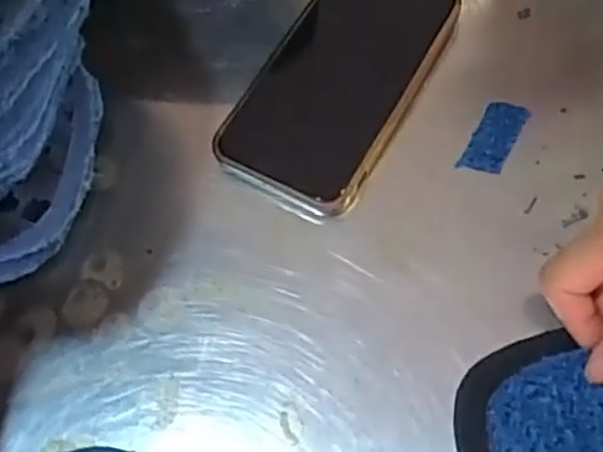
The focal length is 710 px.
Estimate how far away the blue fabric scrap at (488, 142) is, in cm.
37.1
